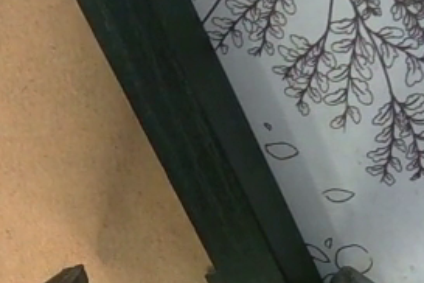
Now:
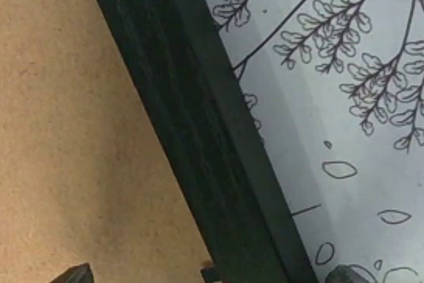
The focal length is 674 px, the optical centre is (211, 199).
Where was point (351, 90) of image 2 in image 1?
[284, 72]
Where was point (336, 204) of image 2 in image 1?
[282, 185]
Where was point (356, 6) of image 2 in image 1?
out of view
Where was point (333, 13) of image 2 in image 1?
out of view
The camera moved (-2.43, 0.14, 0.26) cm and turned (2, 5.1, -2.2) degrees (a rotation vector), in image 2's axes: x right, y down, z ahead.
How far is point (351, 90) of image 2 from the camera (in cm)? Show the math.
In image 1: (284, 72)
Lens distortion: small
Without the rotation = (284, 72) rotated by (-2, -5.1, 2.2) degrees = (228, 99)
Disparity in x = 228 - 351 = -123 px
Pixels from centre = 228 - 211 = 17 px
Depth = (focal length * move right - pixels from centre * move ahead) / disparity = (674 * (-2.43) - 17 * 0.26) / (-123) = (-1637.82 - 4.42) / (-123) = -1642.24 / (-123) = 13.4 cm
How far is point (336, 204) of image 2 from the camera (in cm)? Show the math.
In image 1: (282, 185)
Lens distortion: small
Without the rotation = (282, 185) rotated by (-2, -5.1, 2.2) degrees = (222, 210)
Disparity in x = 222 - 336 = -114 px
Pixels from centre = 222 - 211 = 11 px
Depth = (focal length * move right - pixels from centre * move ahead) / disparity = (674 * (-2.43) - 11 * 0.26) / (-114) = (-1637.82 - 2.86) / (-114) = -1640.68 / (-114) = 14.4 cm
